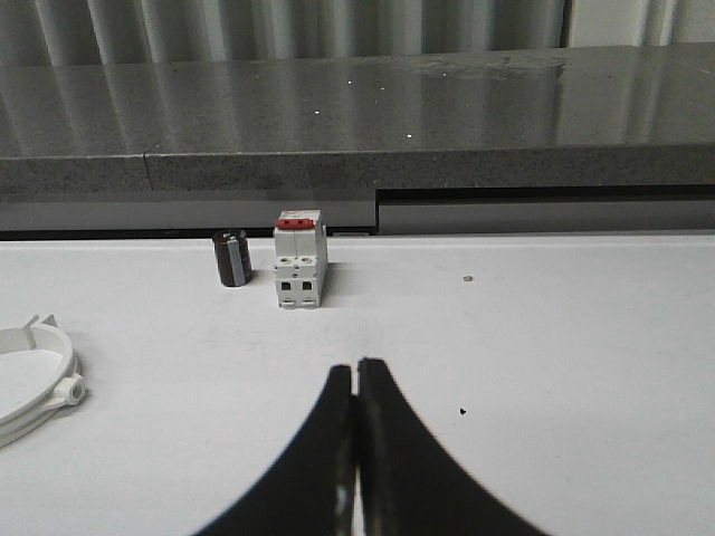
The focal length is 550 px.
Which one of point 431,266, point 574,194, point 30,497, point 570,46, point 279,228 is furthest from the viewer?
point 570,46

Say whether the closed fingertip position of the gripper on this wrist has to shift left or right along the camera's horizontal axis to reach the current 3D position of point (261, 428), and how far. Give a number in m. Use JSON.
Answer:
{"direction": "left", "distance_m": 0.061}

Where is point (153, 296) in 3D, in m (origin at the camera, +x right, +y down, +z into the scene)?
(-0.180, 0.037, 0.497)

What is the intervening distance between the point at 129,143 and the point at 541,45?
0.82 meters

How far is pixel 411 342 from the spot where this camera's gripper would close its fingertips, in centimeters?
30.8

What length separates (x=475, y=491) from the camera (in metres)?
0.07

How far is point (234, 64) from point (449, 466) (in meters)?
1.03

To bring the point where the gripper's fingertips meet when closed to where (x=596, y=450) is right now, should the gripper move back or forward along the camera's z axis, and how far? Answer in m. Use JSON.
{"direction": "forward", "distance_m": 0.205}

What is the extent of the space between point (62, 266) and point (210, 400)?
28.1 cm

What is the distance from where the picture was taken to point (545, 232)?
1.869ft

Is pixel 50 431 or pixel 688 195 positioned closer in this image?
pixel 50 431

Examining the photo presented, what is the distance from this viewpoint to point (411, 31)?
1.05m

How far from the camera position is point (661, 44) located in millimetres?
1010

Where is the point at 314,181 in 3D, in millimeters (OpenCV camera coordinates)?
(-39, -73, 543)

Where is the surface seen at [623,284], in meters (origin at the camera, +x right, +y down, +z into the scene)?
(0.233, 0.025, 0.477)

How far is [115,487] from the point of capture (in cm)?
31.6

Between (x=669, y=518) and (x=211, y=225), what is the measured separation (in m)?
0.47

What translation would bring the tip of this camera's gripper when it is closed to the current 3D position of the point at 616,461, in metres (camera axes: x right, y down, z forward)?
(0.145, 0.085, 0.197)

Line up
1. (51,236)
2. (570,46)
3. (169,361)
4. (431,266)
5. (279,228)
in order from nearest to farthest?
(169,361)
(279,228)
(431,266)
(51,236)
(570,46)

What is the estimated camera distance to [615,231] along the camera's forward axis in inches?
22.21

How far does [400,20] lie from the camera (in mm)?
1048

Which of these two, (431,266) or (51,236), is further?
(51,236)

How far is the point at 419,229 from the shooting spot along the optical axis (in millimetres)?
579

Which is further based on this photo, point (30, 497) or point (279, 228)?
point (279, 228)

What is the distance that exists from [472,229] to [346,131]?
0.556 ft

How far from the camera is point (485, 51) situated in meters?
1.05

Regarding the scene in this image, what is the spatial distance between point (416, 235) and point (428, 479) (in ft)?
1.68
